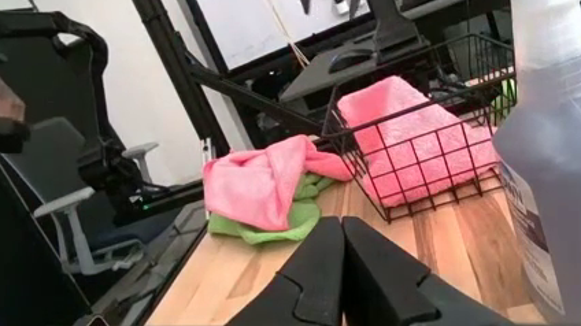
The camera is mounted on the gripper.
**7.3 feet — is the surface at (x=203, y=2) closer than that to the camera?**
no

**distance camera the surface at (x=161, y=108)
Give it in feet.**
about 10.0 feet

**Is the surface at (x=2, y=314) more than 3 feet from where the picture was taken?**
yes

